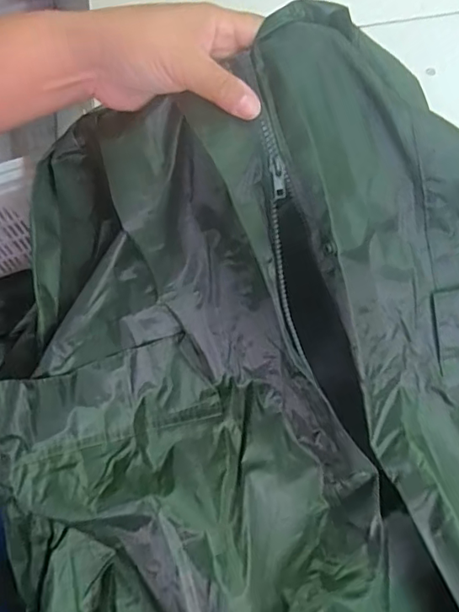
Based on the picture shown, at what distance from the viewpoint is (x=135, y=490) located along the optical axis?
0.409 meters

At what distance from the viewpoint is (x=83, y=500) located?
412mm

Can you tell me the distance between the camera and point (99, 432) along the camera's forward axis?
0.428 meters

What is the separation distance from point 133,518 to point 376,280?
0.237 metres

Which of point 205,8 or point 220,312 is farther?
point 220,312

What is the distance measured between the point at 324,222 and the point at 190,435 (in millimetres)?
196

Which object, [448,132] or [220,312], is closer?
[448,132]

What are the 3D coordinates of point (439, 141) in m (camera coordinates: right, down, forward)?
(0.137, -0.107, 0.321)

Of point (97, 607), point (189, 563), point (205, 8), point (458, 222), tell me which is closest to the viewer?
point (205, 8)

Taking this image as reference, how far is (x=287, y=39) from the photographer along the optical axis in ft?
0.977

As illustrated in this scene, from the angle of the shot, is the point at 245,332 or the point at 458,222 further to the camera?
the point at 245,332

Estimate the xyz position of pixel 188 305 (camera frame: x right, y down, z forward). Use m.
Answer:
(-0.030, -0.003, 0.411)

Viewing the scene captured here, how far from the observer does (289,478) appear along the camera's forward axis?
0.419 metres

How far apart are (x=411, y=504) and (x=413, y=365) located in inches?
3.70

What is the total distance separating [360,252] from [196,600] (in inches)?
10.35

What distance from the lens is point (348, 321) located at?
1.187 ft

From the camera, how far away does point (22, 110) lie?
1.012 feet

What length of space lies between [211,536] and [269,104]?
0.290 m

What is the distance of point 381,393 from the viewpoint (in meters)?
0.389

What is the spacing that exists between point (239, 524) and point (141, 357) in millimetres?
135

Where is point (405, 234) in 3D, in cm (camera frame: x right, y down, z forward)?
(12.1, -4.9, 34.8)

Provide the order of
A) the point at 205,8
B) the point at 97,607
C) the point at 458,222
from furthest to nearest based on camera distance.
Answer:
the point at 97,607 > the point at 458,222 > the point at 205,8

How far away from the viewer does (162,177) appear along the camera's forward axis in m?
0.346
